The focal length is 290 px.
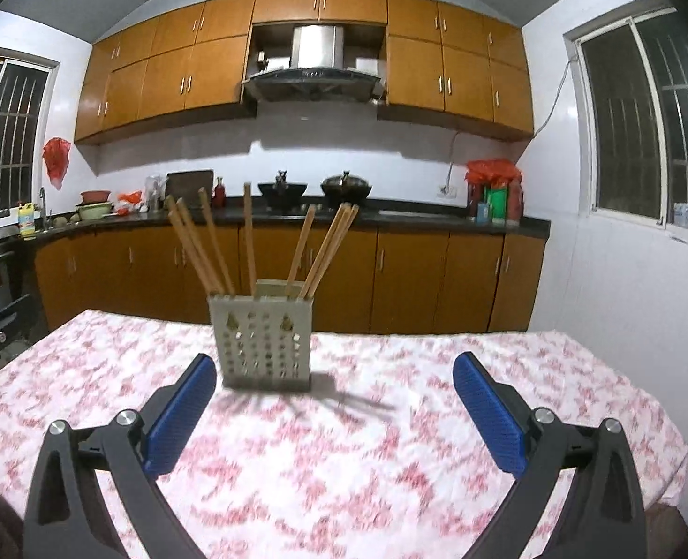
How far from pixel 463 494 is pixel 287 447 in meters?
0.203

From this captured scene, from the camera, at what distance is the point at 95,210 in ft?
5.387

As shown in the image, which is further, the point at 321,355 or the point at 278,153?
the point at 278,153

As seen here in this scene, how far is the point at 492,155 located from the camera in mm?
1978

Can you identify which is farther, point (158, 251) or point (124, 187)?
point (124, 187)

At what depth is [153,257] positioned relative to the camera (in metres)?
1.520

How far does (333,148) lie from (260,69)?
88.7 cm

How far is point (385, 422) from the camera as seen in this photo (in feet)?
1.103

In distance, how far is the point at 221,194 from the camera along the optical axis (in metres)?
1.931

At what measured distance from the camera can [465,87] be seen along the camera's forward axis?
1.492 meters

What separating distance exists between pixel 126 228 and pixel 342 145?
5.299ft

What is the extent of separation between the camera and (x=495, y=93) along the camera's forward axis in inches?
58.95

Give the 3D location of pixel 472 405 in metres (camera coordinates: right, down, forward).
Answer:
(0.050, 0.049, 0.097)

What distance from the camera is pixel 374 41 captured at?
1582mm

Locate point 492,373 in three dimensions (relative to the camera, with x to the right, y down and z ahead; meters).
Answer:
(0.262, 0.166, 0.439)

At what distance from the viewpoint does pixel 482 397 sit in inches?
3.49

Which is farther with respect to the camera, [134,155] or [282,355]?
[134,155]

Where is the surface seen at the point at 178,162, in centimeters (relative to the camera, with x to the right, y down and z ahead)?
(-131.5, -93.7, 189.6)

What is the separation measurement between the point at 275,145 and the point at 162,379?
1938mm

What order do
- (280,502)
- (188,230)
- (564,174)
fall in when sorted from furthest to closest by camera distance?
(564,174)
(188,230)
(280,502)

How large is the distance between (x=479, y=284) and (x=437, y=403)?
1475mm

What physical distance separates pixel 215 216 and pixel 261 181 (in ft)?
2.053

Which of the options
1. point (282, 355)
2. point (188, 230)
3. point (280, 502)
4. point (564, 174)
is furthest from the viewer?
point (564, 174)
